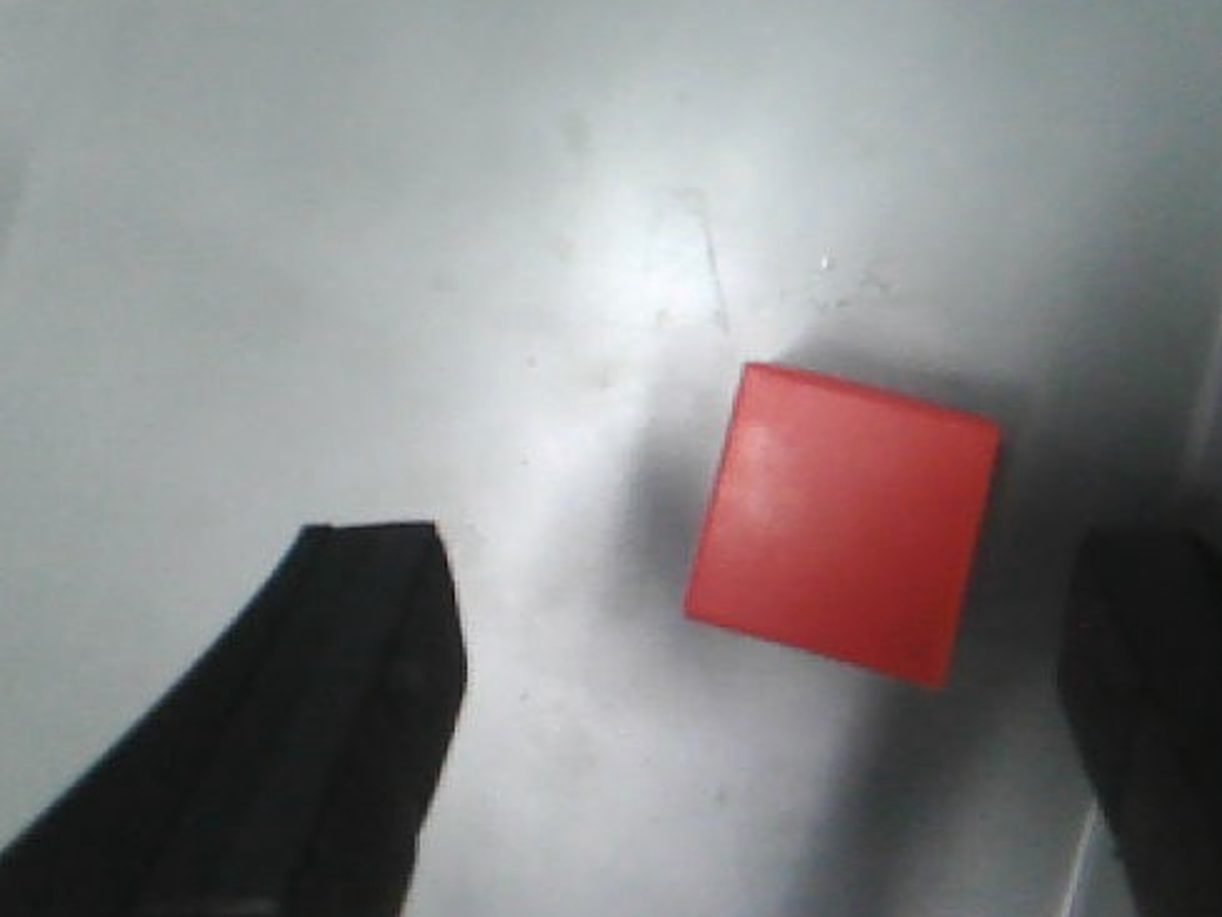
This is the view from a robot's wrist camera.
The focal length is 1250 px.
Give me the range from the camera to the red block @ (x=845, y=520). Round it. 6 in
For a 0.8 in opening, is the red block @ (x=845, y=520) narrow enough? No
